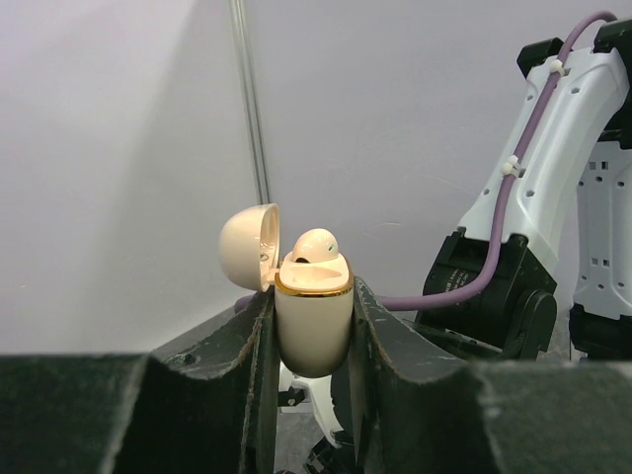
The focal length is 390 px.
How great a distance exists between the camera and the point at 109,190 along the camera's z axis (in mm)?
717

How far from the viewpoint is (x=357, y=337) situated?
4.13 inches

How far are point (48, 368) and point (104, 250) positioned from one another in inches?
30.66

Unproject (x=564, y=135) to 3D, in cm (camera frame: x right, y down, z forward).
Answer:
(17.9, -7.6, 28.3)

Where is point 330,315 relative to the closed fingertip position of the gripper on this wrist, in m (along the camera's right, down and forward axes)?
(0.004, 0.003, -0.042)

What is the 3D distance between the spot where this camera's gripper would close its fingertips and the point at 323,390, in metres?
0.182

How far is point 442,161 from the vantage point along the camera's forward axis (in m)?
0.801

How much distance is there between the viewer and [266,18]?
927mm

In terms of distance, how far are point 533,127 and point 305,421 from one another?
44.3 centimetres

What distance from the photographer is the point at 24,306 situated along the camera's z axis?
61.1 cm

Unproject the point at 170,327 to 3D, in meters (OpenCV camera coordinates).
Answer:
(-0.331, 0.193, 0.841)

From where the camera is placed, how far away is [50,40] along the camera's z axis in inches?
24.51

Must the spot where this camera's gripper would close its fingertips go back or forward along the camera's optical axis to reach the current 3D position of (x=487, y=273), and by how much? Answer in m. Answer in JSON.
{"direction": "forward", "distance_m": 0.105}

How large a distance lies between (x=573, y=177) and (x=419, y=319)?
0.532ft

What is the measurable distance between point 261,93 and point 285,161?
0.184 metres

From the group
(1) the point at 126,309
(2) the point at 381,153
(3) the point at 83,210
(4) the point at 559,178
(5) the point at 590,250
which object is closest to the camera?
(4) the point at 559,178

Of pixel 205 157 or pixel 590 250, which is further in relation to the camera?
pixel 205 157

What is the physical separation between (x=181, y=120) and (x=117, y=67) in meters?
0.160

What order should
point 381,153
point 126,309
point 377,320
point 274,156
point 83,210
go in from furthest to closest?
point 274,156 → point 381,153 → point 126,309 → point 83,210 → point 377,320

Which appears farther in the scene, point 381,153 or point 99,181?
point 381,153

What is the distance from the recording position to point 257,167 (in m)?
1.040

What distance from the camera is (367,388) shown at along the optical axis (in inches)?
3.23

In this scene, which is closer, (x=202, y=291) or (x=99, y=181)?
(x=99, y=181)

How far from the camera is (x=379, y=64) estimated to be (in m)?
0.817

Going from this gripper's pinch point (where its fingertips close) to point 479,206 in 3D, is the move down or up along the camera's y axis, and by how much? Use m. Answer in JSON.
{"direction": "up", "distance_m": 0.043}

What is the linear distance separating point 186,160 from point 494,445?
2.972 ft

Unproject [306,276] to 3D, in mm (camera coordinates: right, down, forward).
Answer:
(-5, 11, 117)
